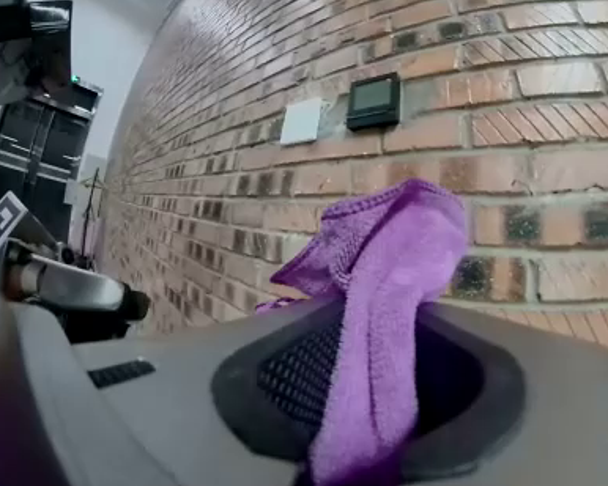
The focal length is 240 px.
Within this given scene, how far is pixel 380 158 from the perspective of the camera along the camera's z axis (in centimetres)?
31.1

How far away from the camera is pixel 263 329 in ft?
0.253

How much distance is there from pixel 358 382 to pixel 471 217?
0.778 feet

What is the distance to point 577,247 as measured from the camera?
0.486 ft

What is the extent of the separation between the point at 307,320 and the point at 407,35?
17.30 inches

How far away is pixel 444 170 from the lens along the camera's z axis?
24.8cm

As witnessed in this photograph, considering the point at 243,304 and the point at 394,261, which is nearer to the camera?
the point at 394,261

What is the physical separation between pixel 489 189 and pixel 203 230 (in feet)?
2.201

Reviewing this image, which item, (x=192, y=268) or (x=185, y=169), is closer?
(x=192, y=268)

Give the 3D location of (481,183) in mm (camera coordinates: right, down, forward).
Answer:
(203, -61, 218)

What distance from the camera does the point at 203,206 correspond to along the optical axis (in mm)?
684

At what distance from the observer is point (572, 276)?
0.504ft

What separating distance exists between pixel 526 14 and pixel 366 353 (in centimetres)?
45.1

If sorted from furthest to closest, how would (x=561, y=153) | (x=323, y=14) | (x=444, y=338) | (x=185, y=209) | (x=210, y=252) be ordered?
(x=185, y=209), (x=210, y=252), (x=323, y=14), (x=561, y=153), (x=444, y=338)

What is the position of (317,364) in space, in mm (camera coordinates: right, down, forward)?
(3, 45, 89)

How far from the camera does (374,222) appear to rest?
99 mm

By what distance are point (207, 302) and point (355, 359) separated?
641 mm

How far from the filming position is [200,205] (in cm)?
70.0

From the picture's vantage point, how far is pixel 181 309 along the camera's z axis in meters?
0.784

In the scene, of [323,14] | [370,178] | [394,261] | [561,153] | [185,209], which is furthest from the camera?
[185,209]

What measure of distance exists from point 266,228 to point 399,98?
34.1 cm

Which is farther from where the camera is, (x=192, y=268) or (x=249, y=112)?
(x=192, y=268)

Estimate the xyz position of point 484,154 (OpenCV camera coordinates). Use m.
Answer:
(0.210, -0.096, 0.212)
